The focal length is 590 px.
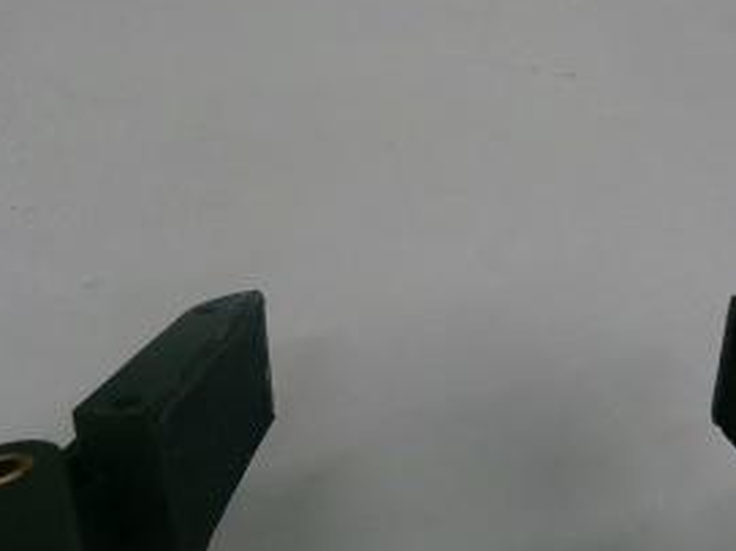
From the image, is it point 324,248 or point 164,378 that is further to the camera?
point 324,248

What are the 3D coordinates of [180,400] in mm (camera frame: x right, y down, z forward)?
(-21, 14, 70)

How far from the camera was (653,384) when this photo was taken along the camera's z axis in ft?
0.501

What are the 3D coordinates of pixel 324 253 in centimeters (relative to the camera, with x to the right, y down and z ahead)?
(-1.3, -0.6, 18.1)

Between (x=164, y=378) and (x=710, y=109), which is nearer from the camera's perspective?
(x=164, y=378)

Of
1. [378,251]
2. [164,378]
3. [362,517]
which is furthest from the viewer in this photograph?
[378,251]

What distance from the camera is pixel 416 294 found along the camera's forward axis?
17.2cm

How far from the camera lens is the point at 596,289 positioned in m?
0.173

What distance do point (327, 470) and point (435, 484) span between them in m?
0.026

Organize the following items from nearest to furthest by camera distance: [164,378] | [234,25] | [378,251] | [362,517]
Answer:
[164,378] → [362,517] → [378,251] → [234,25]

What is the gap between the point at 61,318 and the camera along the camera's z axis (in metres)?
0.159

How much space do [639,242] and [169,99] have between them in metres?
0.174

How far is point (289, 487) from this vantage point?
0.137 metres

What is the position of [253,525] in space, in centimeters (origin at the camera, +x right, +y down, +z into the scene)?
(-2.5, 5.5, 13.2)

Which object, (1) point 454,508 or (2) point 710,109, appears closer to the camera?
(1) point 454,508

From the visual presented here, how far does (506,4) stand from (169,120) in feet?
0.557

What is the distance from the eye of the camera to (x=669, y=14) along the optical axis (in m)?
0.282

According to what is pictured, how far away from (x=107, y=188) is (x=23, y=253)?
3.3 centimetres

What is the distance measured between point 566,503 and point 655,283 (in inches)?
3.07

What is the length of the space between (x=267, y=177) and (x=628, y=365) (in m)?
0.128

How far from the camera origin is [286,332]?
16.4 cm

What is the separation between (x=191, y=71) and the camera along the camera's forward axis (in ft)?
0.784

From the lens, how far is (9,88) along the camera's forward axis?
22.3 centimetres
